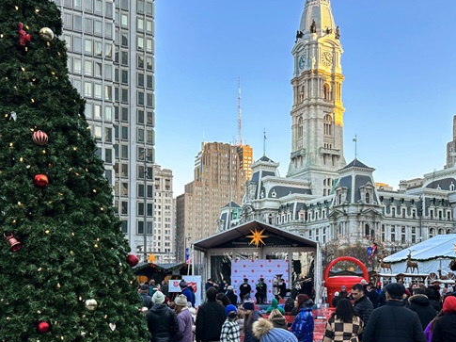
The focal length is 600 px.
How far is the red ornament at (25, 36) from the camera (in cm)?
682.4
